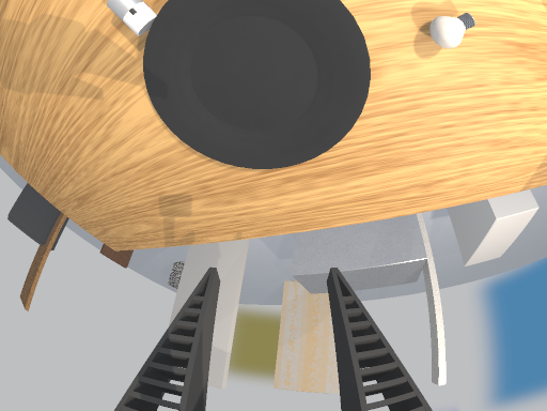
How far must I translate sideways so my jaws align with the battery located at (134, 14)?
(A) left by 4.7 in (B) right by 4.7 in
(A)

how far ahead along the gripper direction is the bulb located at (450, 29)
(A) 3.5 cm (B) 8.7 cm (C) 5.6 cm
(B)

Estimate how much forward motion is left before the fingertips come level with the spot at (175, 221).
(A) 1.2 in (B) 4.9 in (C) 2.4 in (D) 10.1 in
(D)

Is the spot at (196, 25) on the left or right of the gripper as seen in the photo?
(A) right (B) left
(B)

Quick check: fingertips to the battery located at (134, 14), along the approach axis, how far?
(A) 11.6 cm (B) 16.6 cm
(A)

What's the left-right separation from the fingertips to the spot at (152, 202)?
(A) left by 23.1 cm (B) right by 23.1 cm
(A)

